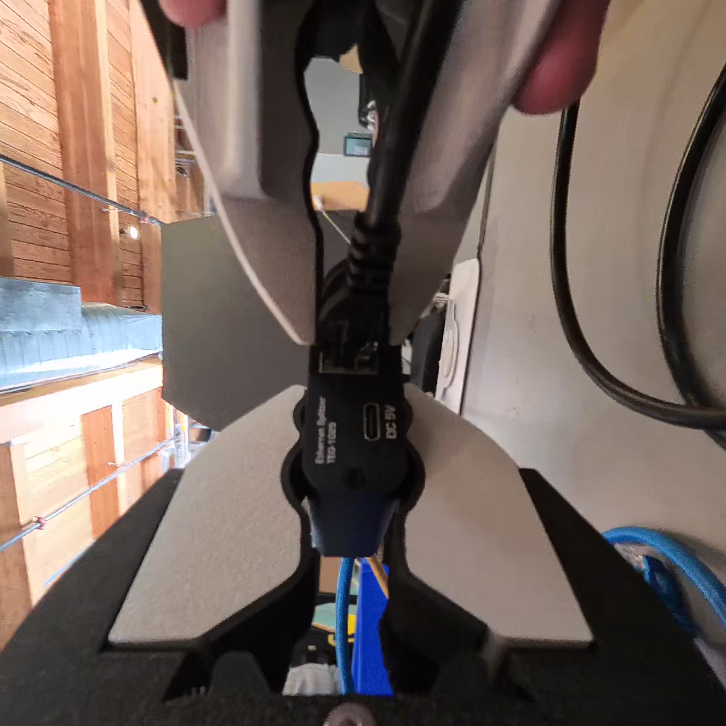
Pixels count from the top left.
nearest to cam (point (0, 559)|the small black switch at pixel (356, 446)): the small black switch at pixel (356, 446)
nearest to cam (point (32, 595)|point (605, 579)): point (605, 579)
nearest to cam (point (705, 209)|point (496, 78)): point (496, 78)
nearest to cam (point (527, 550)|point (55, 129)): point (527, 550)
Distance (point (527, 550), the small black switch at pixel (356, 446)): 1.5 inches
